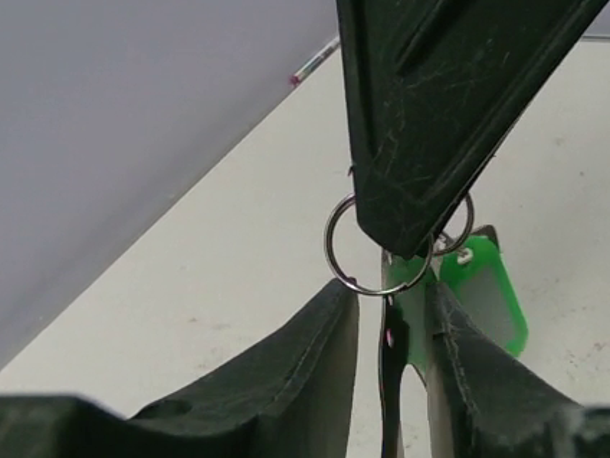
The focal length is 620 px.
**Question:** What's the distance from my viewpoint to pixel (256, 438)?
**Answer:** approximately 58 millimeters

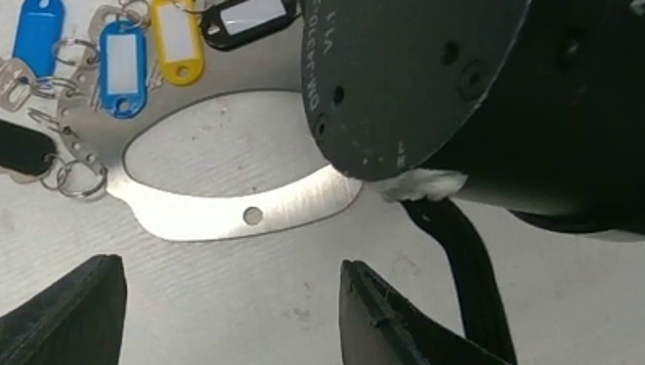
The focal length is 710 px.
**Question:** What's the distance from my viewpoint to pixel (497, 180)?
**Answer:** approximately 101 millimeters

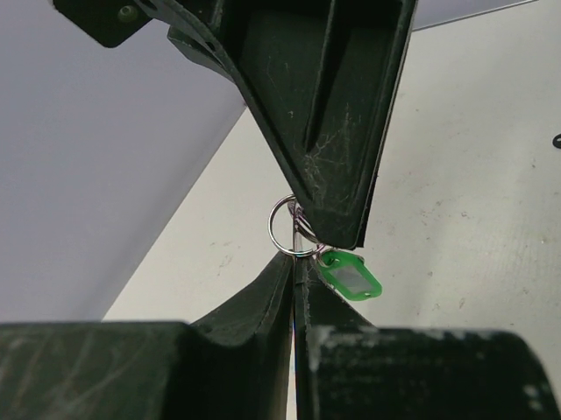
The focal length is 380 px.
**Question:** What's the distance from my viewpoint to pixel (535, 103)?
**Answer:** approximately 434 millimeters

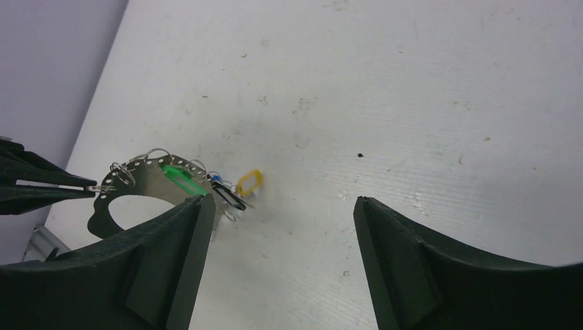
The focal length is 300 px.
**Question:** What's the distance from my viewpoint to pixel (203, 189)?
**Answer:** approximately 271 millimeters

